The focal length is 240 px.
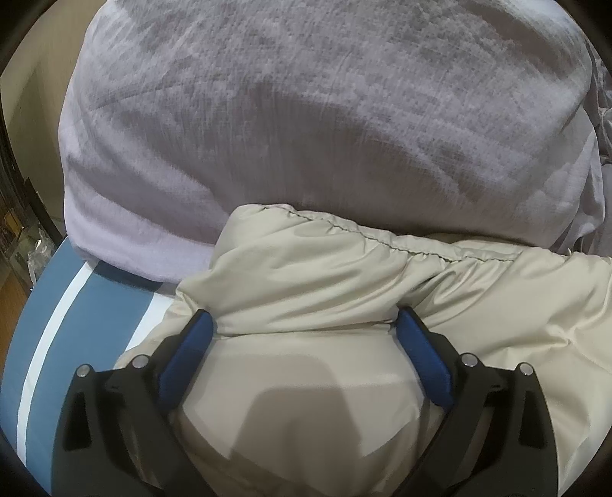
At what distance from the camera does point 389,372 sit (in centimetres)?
8.4

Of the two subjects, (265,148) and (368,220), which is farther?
(368,220)

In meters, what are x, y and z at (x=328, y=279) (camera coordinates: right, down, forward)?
(0.010, 0.012, 0.096)

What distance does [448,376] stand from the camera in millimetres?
60

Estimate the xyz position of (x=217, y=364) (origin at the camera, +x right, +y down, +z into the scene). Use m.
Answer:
(-0.038, 0.050, 0.087)

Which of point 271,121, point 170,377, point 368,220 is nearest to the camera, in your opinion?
point 170,377

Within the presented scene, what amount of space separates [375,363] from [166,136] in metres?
0.15

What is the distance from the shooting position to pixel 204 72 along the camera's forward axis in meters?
0.07

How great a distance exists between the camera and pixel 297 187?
0.363 ft

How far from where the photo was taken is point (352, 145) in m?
0.09

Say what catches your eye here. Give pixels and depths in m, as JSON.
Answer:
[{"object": "beige padded jacket", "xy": [344, 275], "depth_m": 0.096}, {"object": "large lilac pillow", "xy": [306, 115], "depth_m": 0.082}]

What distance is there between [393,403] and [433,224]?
3.63 inches

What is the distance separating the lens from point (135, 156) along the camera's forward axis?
0.10 metres

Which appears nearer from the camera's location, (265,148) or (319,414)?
(319,414)

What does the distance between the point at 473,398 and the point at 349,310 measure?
2.51 inches

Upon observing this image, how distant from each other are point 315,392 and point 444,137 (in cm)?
11.6

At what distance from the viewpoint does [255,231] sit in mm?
102

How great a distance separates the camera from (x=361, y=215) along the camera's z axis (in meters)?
0.12
